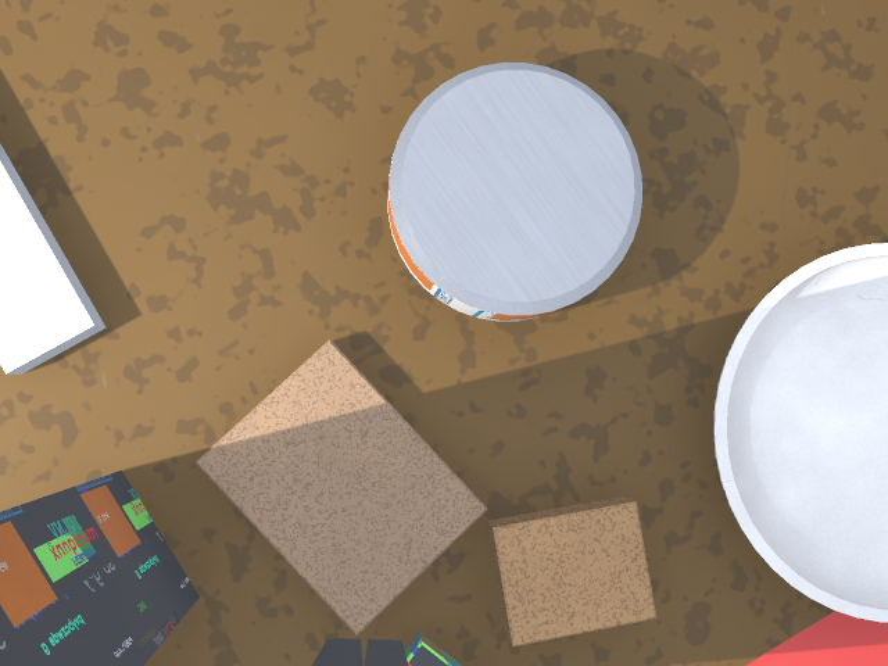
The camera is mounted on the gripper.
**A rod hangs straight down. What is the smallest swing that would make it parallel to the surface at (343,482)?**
90 degrees

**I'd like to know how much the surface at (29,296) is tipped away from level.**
0 degrees

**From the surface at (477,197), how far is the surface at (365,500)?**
0.11 m

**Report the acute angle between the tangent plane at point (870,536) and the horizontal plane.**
0 degrees

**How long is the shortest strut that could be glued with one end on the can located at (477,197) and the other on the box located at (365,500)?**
0.04 m

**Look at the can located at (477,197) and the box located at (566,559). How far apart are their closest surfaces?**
0.07 m

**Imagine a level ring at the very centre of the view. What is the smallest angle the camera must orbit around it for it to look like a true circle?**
6 degrees

